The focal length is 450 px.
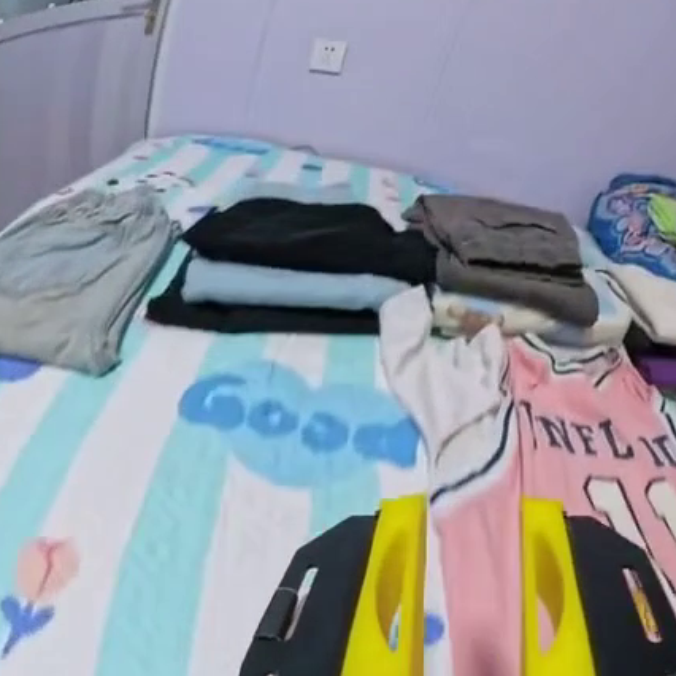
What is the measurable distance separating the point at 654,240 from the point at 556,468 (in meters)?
1.22

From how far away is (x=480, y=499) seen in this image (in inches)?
16.70

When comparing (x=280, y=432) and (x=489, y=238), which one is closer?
(x=280, y=432)

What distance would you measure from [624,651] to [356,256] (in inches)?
25.93

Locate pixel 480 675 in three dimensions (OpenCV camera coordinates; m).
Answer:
(0.097, 0.254, 0.259)

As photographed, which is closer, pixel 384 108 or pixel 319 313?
pixel 319 313

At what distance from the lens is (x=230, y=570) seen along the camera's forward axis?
33.1 cm

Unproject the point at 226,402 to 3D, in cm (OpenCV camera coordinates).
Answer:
(-12.9, 6.6, 51.6)

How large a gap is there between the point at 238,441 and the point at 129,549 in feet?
0.53

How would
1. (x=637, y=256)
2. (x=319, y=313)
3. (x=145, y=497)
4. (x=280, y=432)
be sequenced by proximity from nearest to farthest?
(x=145, y=497) < (x=280, y=432) < (x=319, y=313) < (x=637, y=256)

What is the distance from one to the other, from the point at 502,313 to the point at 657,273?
0.84m

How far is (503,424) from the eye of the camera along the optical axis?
531mm

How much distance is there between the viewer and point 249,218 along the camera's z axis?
743 millimetres

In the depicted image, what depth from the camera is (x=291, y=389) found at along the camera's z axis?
0.55m

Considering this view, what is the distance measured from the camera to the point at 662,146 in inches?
57.96

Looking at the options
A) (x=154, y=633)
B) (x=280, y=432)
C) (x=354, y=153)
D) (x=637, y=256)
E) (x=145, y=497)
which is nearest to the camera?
(x=154, y=633)

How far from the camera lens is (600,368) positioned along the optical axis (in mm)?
675

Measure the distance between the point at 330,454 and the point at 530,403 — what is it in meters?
0.31

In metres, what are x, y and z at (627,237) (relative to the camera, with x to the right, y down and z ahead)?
(0.949, -0.421, 1.357)

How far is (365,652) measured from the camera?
0.07 meters

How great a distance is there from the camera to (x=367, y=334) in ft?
2.23

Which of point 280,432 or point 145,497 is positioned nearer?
point 145,497

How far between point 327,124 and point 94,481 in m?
1.55
